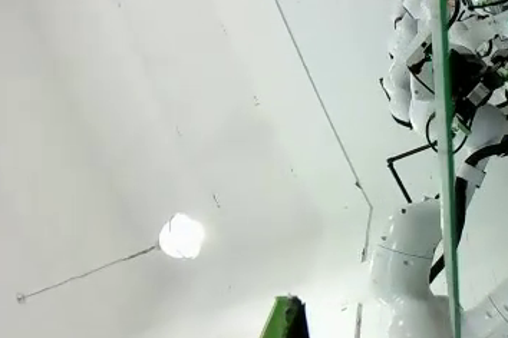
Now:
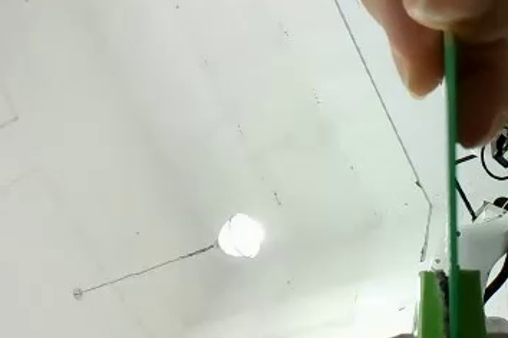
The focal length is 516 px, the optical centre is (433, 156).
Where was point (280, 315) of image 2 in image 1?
[222, 319]
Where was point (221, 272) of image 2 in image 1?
[163, 275]
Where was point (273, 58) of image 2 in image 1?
[213, 58]
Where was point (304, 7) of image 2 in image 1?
[246, 7]
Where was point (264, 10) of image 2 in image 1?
[206, 10]
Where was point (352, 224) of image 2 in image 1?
[292, 226]
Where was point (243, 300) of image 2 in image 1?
[184, 304]
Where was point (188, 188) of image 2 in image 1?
[128, 190]
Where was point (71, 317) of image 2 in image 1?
[14, 322]
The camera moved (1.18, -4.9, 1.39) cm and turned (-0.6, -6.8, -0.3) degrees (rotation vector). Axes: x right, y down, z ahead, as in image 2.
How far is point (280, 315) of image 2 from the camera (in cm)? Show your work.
Same point in image 1: (222, 319)
Lens distortion: too large to triangulate
Estimated depth ~ 495.2 cm
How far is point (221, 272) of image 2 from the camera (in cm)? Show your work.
Same point in image 1: (163, 275)
Lens distortion: too large to triangulate
Estimated depth ~ 602.9 cm
